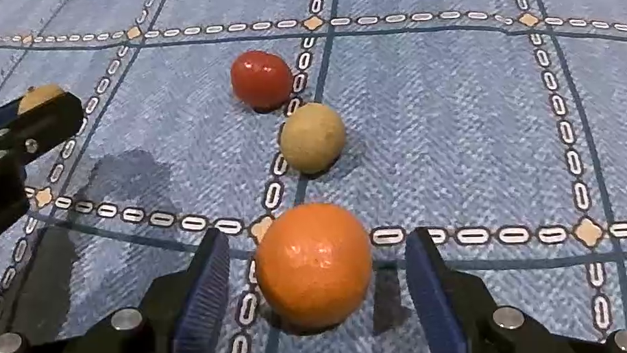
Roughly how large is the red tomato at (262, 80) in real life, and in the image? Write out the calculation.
Actual size ~ 2.9 cm
Edges: (231, 80), (292, 80)
Apparent size = 292 - 231 = 61 px
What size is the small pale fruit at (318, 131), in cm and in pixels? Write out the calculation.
Actual size ~ 2.7 cm
Edges: (288, 162), (336, 114)
Apparent size = sqrt((336 - 288)**2 + (162 - 114)**2) = 68 px
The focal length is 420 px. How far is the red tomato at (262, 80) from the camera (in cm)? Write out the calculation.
Distance = focal length * actual size / apparent size = 420 * 2.9 / 61 = 20.0 cm
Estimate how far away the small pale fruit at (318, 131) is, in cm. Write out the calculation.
Distance = focal length * actual size / apparent size = 420 * 2.7 / 68 = 16.7 cm
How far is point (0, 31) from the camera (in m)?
0.32
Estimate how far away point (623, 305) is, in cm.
11.0
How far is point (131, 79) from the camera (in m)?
0.24
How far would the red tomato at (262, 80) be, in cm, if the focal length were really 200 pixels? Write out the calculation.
Distance = focal length * actual size / apparent size = 200 * 2.9 / 61 = 9.5 cm
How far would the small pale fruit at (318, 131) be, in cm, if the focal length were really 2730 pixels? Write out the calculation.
Distance = focal length * actual size / apparent size = 2730 * 2.7 / 68 = 108.4 cm
